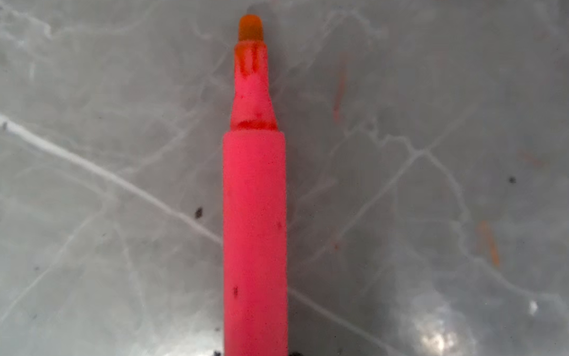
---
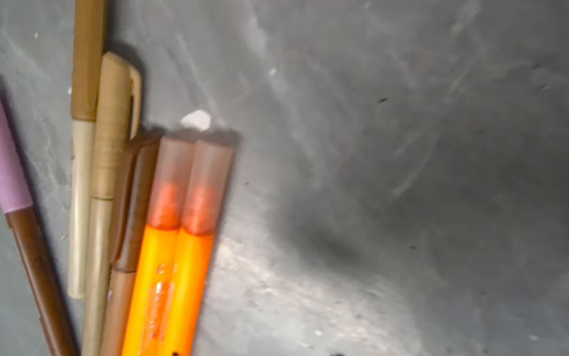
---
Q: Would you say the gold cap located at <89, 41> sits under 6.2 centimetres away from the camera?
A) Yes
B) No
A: B
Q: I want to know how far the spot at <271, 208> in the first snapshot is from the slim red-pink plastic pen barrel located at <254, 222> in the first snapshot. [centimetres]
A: 0.5 centimetres
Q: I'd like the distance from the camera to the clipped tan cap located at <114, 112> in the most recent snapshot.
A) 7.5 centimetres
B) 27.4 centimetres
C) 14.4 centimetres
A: C
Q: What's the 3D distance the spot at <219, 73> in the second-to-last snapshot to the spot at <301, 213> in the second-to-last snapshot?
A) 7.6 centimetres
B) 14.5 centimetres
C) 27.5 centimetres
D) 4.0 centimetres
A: D
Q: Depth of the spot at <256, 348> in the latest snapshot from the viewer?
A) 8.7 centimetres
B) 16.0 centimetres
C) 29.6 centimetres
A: B
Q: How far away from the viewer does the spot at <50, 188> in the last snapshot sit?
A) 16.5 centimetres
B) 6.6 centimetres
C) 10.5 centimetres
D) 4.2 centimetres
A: A
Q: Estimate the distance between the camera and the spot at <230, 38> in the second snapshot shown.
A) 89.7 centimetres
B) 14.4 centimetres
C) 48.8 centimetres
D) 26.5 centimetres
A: B
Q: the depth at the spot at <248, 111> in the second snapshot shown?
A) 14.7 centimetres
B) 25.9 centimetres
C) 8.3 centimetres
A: A
